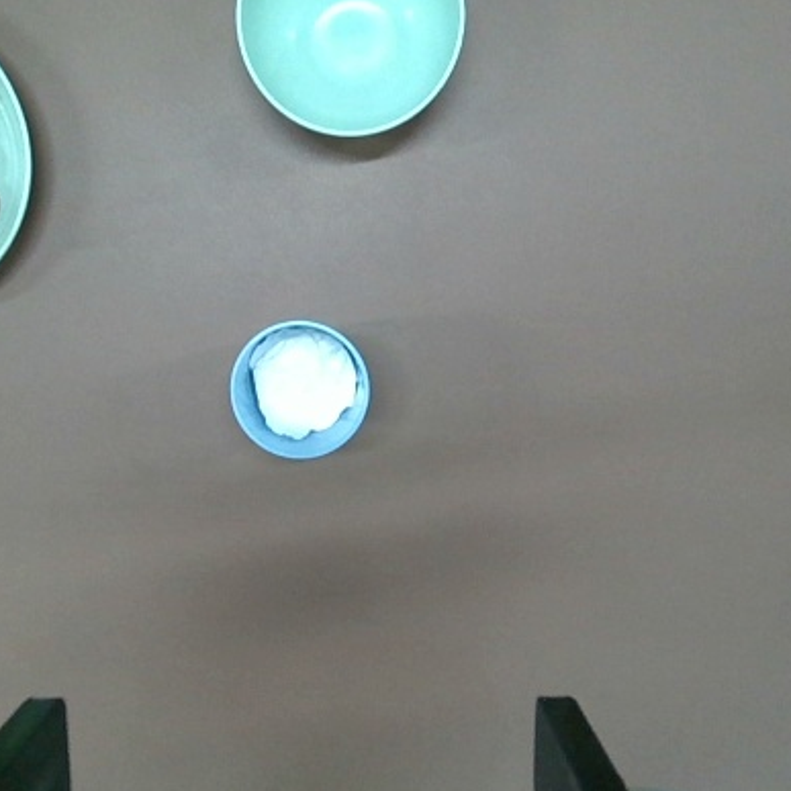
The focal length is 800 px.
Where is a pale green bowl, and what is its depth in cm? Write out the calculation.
Location: (350, 17)
Edges: (238, 26), (462, 26)
Size in the image = 462 - 238 = 224 px
Real size ~ 13.5 cm
Distance = focal length * real size / size in the image = 800 * 13.5 / 224 = 48.2 cm
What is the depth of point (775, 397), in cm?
55.5
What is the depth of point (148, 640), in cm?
58.1
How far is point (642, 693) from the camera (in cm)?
59.3
